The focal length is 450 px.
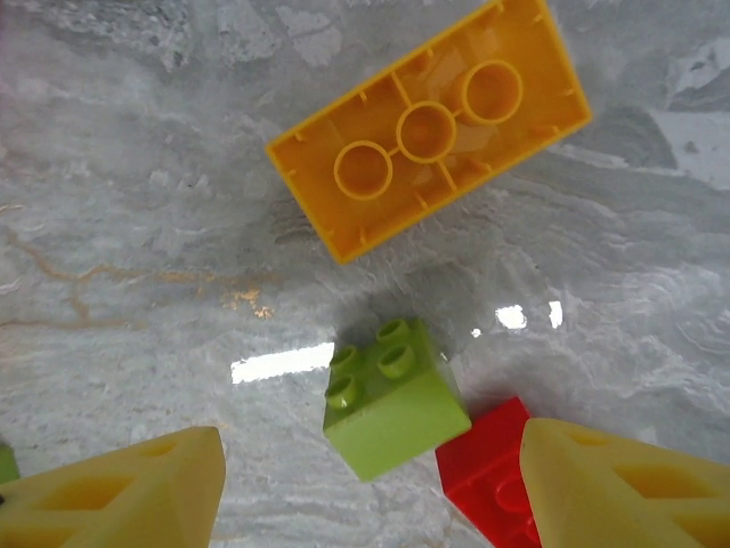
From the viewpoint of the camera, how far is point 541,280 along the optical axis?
129 mm

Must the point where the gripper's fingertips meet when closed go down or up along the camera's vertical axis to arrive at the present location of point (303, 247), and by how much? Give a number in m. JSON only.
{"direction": "up", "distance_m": 0.043}

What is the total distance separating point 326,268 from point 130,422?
8.3 cm

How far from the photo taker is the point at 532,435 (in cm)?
8.9

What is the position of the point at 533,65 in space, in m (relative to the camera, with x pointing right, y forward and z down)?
(0.034, 0.091, -0.043)

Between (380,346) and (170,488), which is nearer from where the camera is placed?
(170,488)

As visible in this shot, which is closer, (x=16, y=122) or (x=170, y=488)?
(x=170, y=488)

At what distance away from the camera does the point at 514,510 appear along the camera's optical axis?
0.417ft

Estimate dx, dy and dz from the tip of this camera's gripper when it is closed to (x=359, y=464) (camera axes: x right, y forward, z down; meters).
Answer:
(-0.003, 0.017, 0.012)

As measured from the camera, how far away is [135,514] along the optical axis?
0.061 metres

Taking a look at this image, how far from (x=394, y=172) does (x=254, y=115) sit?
4.1 centimetres

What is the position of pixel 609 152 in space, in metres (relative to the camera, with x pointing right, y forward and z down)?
(0.065, 0.118, -0.033)

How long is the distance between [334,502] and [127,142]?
5.14 inches

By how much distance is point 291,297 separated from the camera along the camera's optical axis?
130 millimetres

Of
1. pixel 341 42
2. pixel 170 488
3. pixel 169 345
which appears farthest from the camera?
pixel 169 345

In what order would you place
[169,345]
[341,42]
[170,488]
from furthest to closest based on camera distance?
1. [169,345]
2. [341,42]
3. [170,488]

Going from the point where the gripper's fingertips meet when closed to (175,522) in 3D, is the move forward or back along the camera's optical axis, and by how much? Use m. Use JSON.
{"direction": "back", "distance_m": 0.021}

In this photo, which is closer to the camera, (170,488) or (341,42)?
(170,488)

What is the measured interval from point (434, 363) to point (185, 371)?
7.9 centimetres

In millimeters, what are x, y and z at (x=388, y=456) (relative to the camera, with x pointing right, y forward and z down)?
(5, 110, 45)

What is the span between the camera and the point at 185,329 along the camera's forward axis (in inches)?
5.24

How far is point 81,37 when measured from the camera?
4.29 inches

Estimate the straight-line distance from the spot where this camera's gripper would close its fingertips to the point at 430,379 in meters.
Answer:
0.020

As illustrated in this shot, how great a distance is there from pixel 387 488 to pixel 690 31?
0.158 m

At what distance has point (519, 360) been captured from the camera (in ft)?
0.448

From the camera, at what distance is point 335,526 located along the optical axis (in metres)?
0.157

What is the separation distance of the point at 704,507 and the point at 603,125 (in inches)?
3.63
